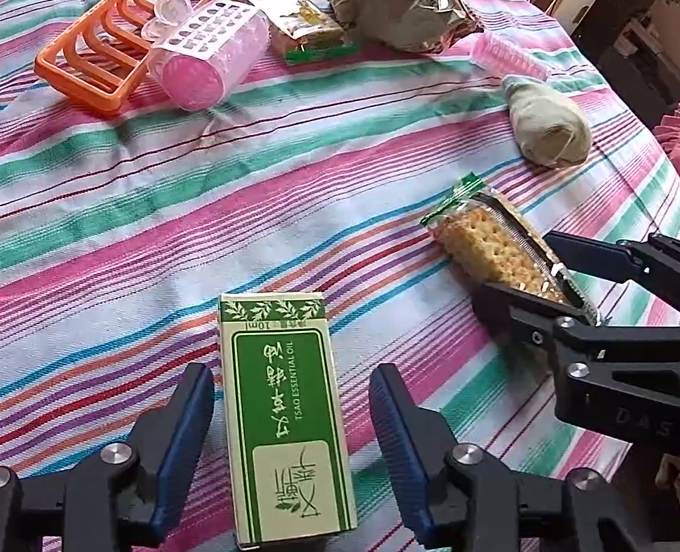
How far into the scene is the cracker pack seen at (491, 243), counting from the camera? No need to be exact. The depth is 7in.
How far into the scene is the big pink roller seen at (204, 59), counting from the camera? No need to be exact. The depth is 6in.
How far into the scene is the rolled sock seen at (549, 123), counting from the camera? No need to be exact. The depth is 9in.
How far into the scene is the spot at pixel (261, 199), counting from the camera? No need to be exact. The depth is 7in.
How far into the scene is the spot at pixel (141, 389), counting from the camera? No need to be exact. The depth is 5in.
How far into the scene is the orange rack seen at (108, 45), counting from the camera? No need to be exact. The depth is 7in.
